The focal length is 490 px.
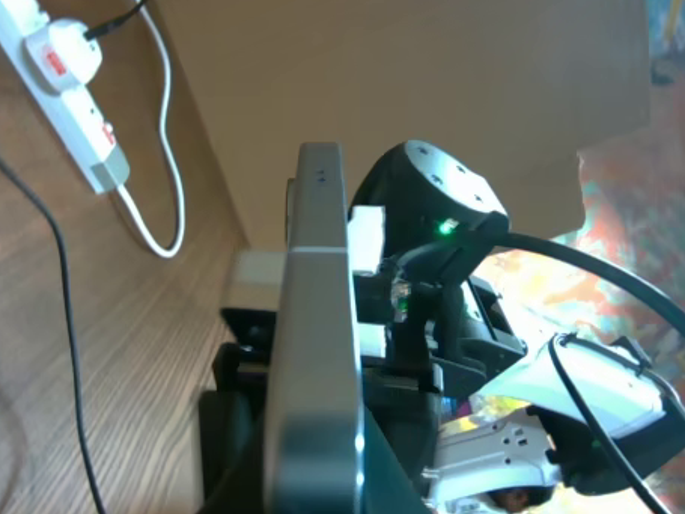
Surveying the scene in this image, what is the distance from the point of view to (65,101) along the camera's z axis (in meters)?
0.41

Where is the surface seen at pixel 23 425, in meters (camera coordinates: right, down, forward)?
(-0.208, 0.110, 0.302)

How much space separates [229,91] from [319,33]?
0.607ft

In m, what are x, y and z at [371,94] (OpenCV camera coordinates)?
(0.049, -0.287, 0.868)

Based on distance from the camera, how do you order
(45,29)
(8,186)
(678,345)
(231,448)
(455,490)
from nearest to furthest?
(231,448), (8,186), (45,29), (455,490), (678,345)

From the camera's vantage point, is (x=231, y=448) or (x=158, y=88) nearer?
(x=231, y=448)

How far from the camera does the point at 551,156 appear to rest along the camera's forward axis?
935 millimetres

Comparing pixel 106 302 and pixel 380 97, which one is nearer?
pixel 106 302

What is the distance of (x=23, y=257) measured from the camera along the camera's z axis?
0.34m

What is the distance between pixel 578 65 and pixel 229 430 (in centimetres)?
91.3

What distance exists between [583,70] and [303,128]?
50.1 cm

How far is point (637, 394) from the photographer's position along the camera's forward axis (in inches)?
15.12

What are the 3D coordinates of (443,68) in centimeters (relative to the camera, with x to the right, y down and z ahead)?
(17.3, -32.6, 85.7)

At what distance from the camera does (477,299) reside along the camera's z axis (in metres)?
0.32

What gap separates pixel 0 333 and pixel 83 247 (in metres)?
0.13

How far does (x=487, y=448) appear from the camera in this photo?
0.47 m

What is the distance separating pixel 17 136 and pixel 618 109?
94.6cm

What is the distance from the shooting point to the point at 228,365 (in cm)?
21.5

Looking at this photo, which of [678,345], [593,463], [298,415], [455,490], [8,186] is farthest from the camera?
[678,345]

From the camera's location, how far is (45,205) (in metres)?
0.38

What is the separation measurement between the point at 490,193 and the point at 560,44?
0.74 metres

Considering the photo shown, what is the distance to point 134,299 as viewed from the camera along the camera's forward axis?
1.573ft
